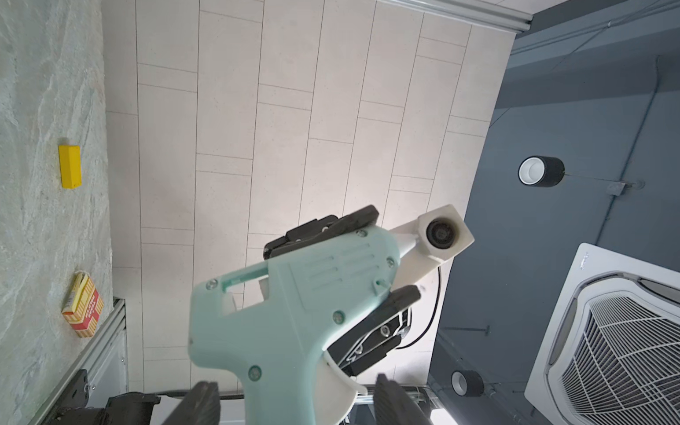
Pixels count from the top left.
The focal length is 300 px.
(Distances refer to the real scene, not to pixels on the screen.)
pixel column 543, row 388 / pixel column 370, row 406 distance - 152.5 cm
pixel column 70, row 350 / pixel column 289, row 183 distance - 49.8 cm
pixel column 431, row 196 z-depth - 81.0 cm
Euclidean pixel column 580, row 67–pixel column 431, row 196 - 205.1 cm
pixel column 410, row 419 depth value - 7.3 cm
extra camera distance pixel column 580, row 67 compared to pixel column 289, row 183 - 148.8 cm
